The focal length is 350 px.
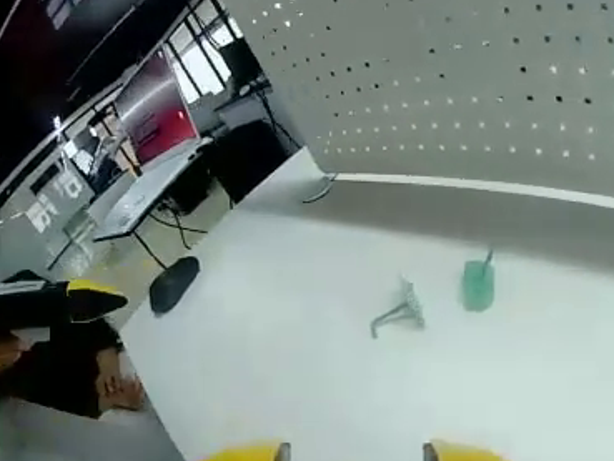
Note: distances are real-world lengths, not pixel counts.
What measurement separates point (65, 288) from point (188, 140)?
1.796 ft

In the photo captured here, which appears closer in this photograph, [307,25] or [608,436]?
[608,436]

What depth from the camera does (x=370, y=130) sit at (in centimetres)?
39.3

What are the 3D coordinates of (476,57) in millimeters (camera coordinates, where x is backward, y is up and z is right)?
(-242, 149, 132)

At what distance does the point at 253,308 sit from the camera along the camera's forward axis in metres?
0.36

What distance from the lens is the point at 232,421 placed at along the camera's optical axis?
0.844 ft

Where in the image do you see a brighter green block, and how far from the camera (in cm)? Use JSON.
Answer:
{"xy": [478, 283], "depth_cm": 23.8}

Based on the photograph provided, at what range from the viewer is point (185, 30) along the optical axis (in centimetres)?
514.5

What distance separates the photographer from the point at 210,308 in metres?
0.41

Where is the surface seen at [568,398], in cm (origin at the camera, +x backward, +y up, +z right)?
(-14.3, -9.3, 14.8)

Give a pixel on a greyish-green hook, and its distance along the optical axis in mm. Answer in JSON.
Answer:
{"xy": [398, 310], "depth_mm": 263}

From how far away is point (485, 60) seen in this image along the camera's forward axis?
238 millimetres

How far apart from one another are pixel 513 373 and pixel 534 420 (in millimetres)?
35

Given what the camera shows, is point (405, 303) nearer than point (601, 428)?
No

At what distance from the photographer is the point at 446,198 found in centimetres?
34.6

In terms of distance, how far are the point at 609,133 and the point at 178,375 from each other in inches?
18.34

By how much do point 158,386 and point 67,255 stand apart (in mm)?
5337

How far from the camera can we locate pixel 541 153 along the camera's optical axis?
25.4 centimetres
